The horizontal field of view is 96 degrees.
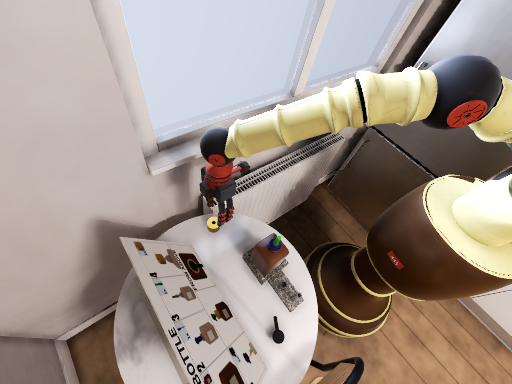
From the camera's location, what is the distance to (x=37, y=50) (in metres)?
0.340

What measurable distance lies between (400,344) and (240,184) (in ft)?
4.560

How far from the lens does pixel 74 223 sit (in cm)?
63.1

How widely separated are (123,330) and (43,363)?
2.181ft

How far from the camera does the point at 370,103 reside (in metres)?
0.350

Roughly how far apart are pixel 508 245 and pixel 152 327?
1.026 meters

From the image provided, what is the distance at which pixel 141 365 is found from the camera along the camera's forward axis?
59.2 centimetres

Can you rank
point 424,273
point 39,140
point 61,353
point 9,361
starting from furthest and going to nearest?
point 61,353
point 9,361
point 424,273
point 39,140

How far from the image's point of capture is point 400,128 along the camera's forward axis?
4.175 ft

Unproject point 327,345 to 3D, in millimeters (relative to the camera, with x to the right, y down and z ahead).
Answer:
(406, 872, 1320)

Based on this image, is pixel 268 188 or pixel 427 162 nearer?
pixel 268 188

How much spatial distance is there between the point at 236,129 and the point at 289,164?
648mm

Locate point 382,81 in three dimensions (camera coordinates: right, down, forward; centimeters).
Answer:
(19.2, -16.7, 35.2)

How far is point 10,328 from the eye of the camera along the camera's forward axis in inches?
31.80

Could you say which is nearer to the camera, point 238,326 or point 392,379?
point 238,326

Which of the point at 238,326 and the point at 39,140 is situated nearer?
the point at 39,140

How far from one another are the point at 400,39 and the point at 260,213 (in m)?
1.050

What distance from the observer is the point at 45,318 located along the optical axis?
35.42 inches

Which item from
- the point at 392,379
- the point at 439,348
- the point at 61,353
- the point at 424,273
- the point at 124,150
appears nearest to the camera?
the point at 124,150

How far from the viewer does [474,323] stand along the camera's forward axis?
152.8cm

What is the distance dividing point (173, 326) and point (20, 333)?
88.2cm

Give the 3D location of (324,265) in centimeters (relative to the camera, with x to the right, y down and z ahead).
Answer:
(39.7, 42.6, 134.6)

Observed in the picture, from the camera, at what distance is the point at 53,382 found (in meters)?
0.932
